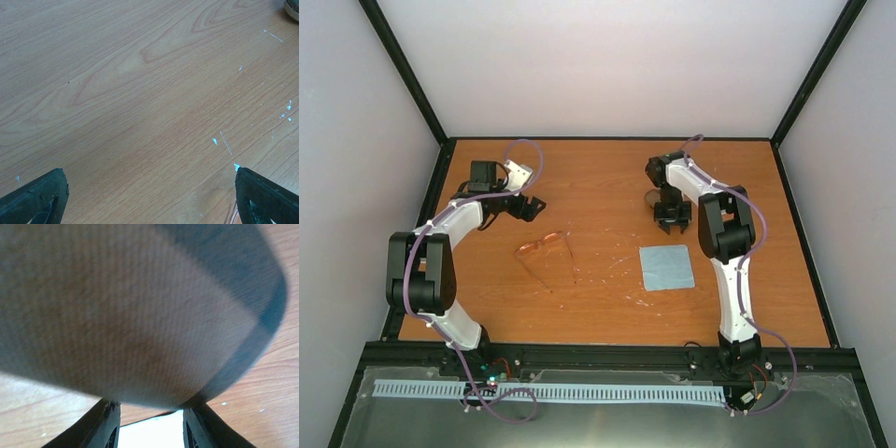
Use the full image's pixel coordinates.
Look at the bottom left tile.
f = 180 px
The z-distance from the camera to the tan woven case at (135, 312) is 70 mm.
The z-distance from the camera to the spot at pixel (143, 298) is 68 mm.
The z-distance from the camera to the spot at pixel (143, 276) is 65 mm.
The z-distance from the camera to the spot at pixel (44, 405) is 97 mm.
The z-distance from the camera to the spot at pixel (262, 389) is 141 mm.
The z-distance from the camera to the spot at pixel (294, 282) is 88 mm.
